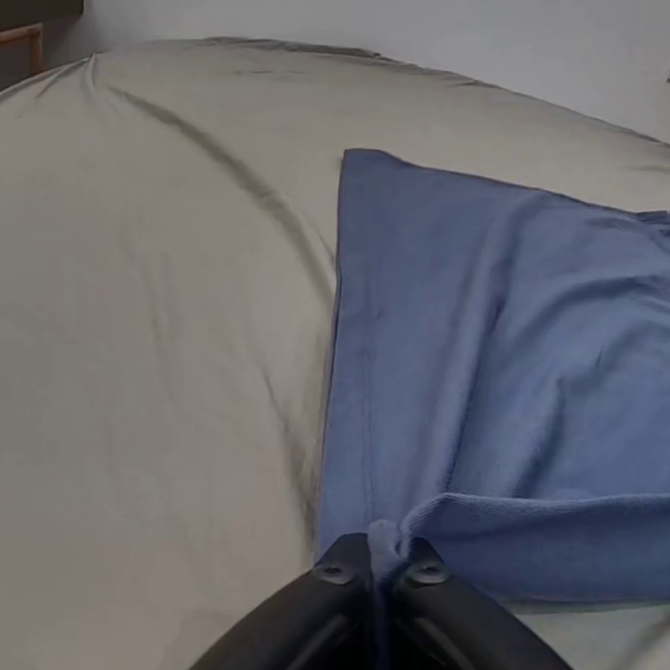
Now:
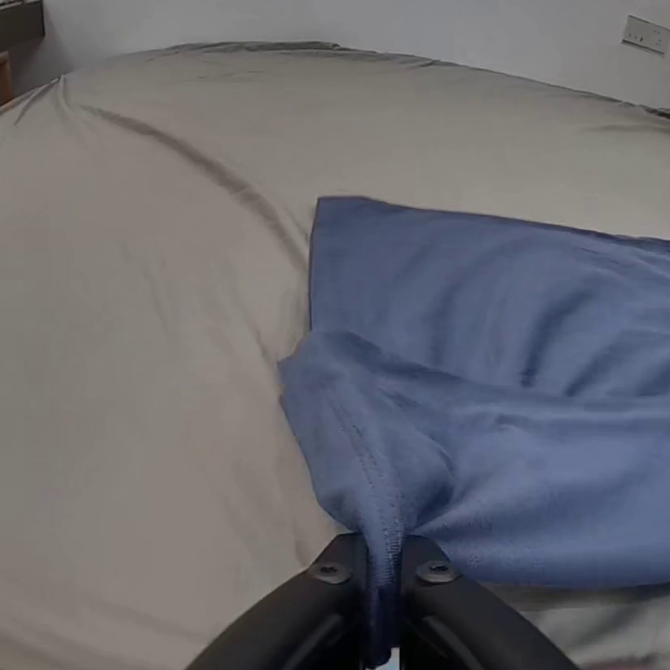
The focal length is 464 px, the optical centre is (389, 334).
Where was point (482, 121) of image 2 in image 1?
[524, 147]
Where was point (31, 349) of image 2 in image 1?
[8, 349]
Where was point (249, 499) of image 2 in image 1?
[238, 572]
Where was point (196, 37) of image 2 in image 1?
[235, 31]
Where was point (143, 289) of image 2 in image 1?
[141, 295]
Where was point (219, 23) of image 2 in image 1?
[261, 19]
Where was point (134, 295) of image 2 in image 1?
[131, 301]
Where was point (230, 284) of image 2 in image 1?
[240, 301]
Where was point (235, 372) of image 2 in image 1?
[235, 410]
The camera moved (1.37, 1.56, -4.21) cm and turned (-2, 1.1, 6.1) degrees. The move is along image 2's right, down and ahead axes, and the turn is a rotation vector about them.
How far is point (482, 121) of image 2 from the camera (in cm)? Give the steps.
In image 1: (524, 147)
Lens distortion: too large to triangulate
Depth by eye ≈ 75.7 cm
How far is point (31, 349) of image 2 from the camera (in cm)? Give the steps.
In image 1: (8, 349)
Lens distortion: too large to triangulate
Depth by eye ≈ 25.2 cm
